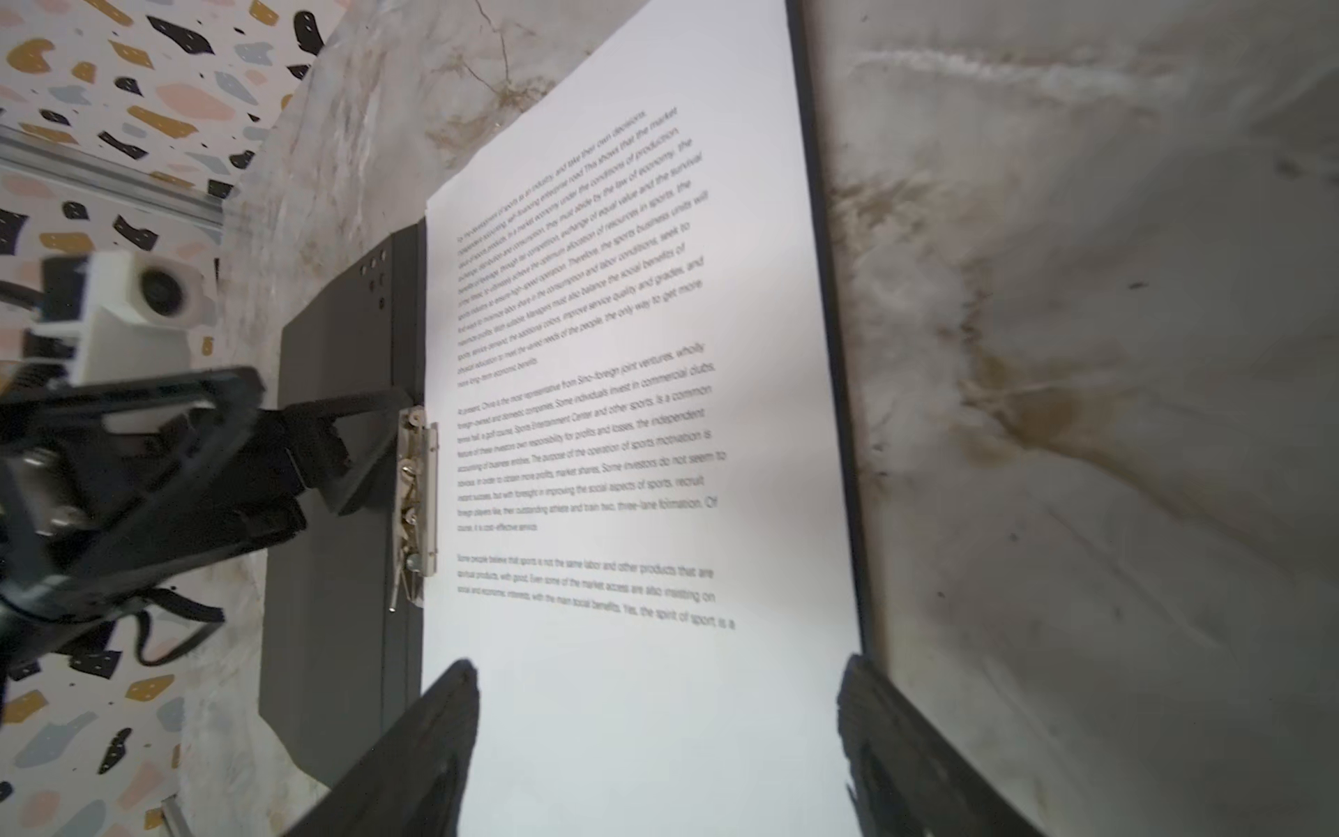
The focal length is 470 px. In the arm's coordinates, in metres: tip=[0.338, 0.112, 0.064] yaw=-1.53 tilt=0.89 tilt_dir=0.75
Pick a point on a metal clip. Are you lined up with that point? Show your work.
Metal clip: pixel (415, 440)
Where the gripper would land if lowered straight down: (757, 631)
Error right in the image ≈ -0.194 m
Error up in the image ≈ 0.063 m
Image right, in the arm's axes = (cos(yaw), sin(yaw)) = (cos(-1.53), sin(-1.53)) = (0.041, -0.999)
Image up, in the arm's axes = (-sin(yaw), cos(yaw)) = (0.999, 0.041)
Move = error right · image right + error up · image up = -0.194 · (0.041, -0.999) + 0.063 · (0.999, 0.041) = (0.055, 0.196) m
New position = tip + move = (0.338, 0.112) + (0.055, 0.196) = (0.393, 0.308) m
Length of the move = √(0.055² + 0.196²) = 0.204 m
Lined up (within 0.02 m)? 0.204 ≥ 0.02, so no
